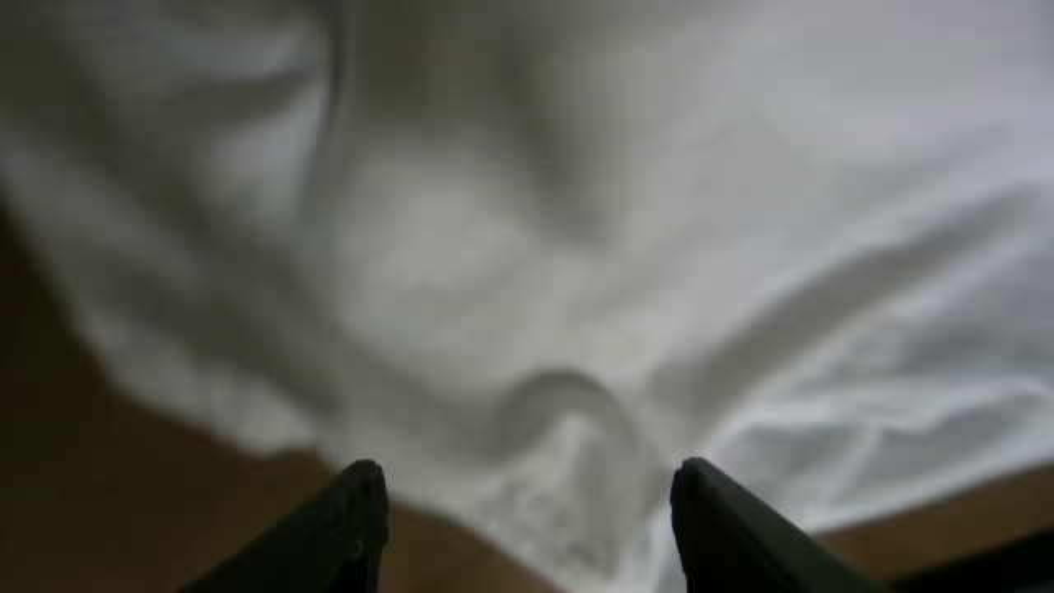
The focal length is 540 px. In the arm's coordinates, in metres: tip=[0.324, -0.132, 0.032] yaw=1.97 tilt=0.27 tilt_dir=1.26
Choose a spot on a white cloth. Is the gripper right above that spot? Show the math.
White cloth: at (524, 247)
Going straight down, the gripper lands at: (493, 344)
Gap right in the image ≈ 0.008 m
Gap up in the image ≈ 0.026 m
Image right, in the arm's axes = (cos(yaw), sin(yaw)) = (cos(1.97), sin(1.97)) = (-0.389, 0.921)
Image up, in the arm's axes = (-sin(yaw), cos(yaw)) = (-0.921, -0.389)
Move = gap right × image right + gap up × image up = 0.008 × (-0.389, 0.921) + 0.026 × (-0.921, -0.389) = (-0.027, -0.003) m
Goal = tip + move = (0.324, -0.132) + (-0.027, -0.003) = (0.297, -0.135) m
Distance to move = √((-0.027)² + (-0.003)²) = 0.027 m
Lined up (within 0.02 m)? 0.027 ≥ 0.02, so no
